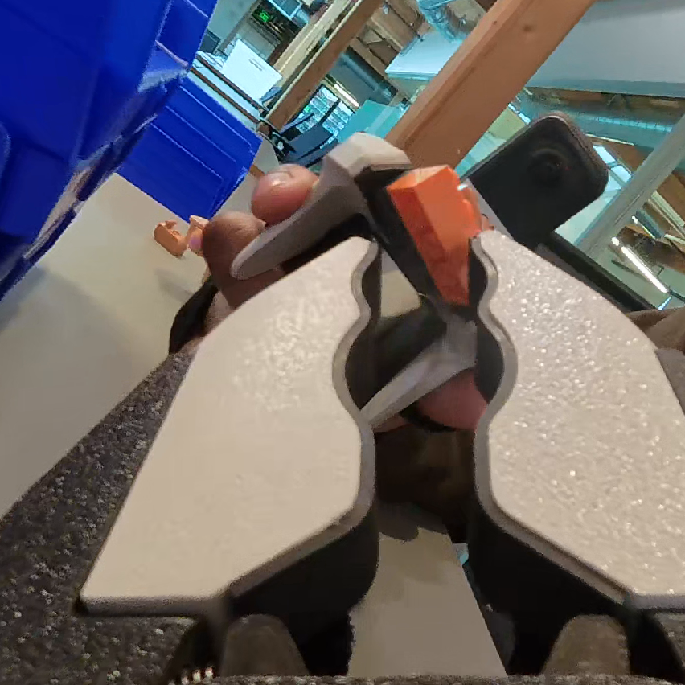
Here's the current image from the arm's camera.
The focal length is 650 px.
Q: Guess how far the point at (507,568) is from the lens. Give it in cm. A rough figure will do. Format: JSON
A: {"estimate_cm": 7}
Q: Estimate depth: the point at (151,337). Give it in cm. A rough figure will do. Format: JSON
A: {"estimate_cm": 38}
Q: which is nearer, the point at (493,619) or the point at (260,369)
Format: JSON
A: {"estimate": "point at (260,369)"}
